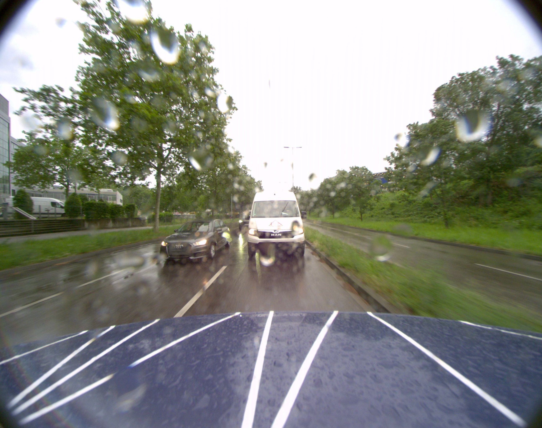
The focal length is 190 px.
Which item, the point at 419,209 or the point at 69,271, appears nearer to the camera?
the point at 69,271

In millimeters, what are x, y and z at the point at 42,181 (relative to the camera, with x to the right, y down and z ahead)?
(-31354, -4733, 25980)

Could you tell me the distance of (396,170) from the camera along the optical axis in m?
17.3

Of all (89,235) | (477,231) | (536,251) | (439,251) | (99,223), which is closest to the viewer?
(536,251)

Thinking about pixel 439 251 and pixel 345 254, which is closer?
pixel 345 254

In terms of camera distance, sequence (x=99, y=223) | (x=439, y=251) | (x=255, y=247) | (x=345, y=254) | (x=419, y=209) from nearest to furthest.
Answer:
(x=255, y=247)
(x=345, y=254)
(x=439, y=251)
(x=99, y=223)
(x=419, y=209)

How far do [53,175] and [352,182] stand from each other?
1713 inches

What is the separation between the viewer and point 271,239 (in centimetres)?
608

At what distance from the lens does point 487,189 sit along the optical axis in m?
17.8

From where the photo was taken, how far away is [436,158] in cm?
1381

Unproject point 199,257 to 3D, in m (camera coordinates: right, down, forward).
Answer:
(-2.30, 1.30, 6.04)

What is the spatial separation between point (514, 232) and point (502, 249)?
6.28m

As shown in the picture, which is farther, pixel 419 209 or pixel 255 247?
pixel 419 209

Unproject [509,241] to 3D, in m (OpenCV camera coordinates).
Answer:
(11.27, 1.21, 9.05)

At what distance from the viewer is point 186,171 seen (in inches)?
793

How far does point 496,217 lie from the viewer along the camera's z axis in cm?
1576

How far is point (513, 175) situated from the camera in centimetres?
1806

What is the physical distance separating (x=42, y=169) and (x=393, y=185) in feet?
153

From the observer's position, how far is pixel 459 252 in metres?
10.2

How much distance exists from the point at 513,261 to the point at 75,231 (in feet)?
95.4

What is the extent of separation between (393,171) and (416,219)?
9657mm

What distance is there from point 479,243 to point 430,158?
23.4 feet

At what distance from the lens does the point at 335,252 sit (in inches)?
233
